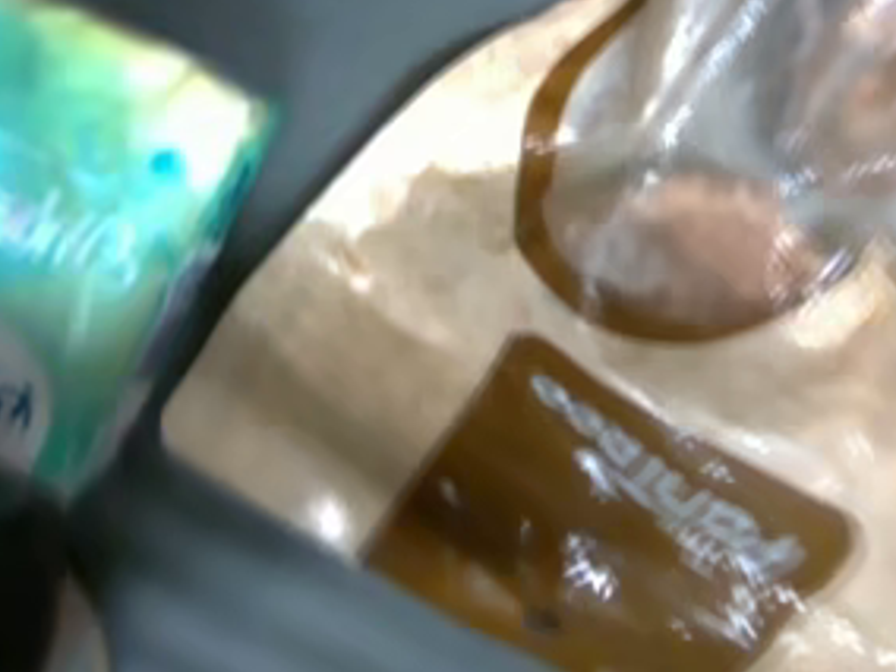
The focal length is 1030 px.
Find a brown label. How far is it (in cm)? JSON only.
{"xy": [588, 534], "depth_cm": 18.8}
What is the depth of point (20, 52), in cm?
16.3
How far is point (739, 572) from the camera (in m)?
0.185
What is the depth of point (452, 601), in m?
0.195
